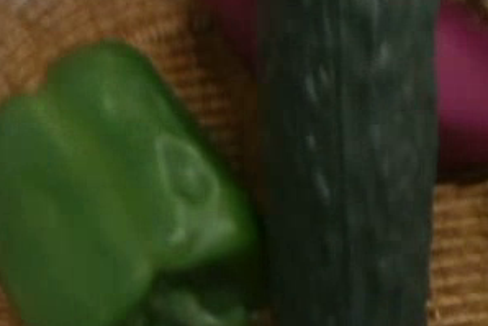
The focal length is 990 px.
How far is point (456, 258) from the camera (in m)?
0.253
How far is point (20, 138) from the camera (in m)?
0.248
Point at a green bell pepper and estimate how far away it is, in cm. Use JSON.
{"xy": [120, 231], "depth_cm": 23.2}
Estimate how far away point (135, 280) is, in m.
0.229
